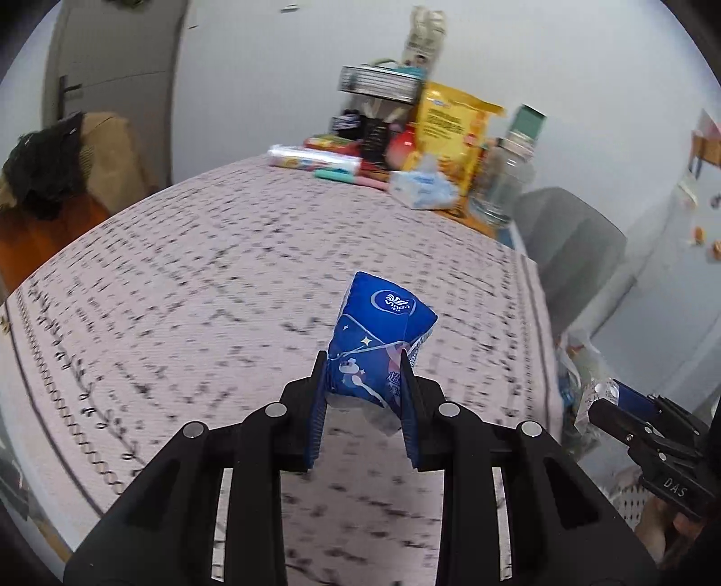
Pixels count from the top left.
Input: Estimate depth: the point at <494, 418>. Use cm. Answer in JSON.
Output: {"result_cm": 21.5}
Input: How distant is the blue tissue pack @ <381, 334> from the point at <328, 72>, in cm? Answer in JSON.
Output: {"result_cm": 114.7}
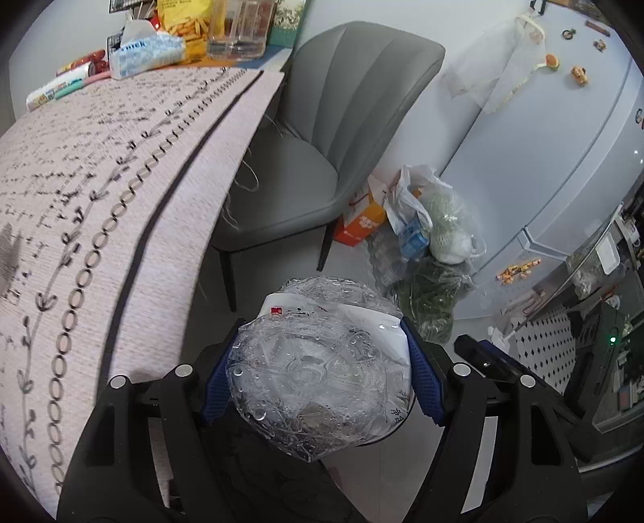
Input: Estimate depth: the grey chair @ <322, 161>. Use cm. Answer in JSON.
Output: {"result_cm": 70.0}
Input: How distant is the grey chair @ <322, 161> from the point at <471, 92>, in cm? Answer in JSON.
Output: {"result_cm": 62.6}
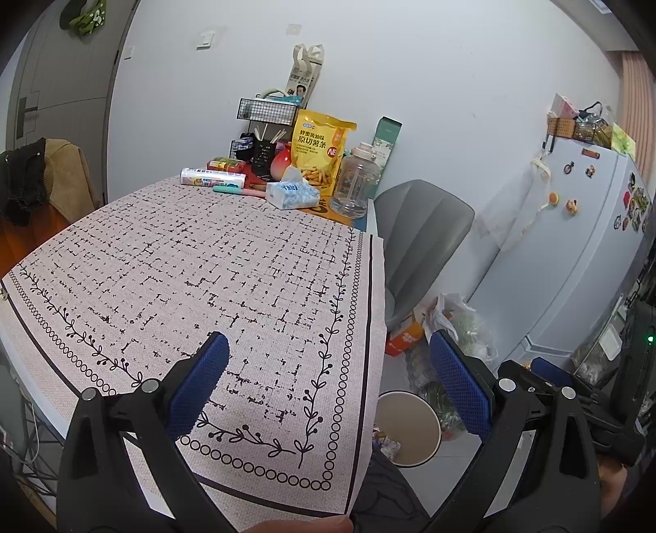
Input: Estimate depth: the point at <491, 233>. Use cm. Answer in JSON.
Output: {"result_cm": 103.5}
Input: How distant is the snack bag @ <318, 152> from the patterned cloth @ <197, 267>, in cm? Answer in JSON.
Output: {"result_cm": 58.1}
